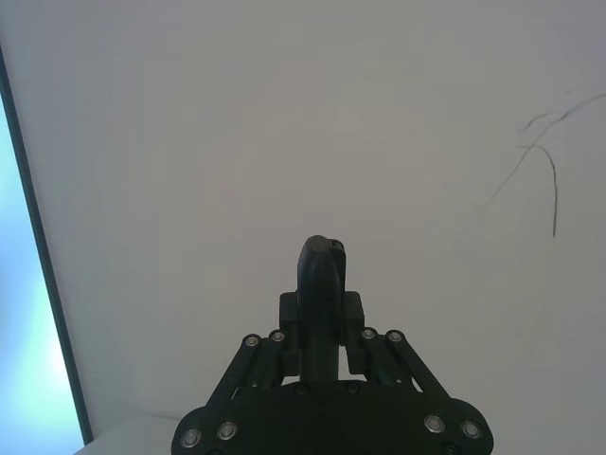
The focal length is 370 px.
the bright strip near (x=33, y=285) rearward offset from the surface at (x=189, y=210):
11 cm
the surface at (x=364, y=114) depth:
40 cm
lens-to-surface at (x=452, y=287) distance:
41 cm
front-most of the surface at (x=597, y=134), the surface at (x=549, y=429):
the surface at (x=597, y=134)
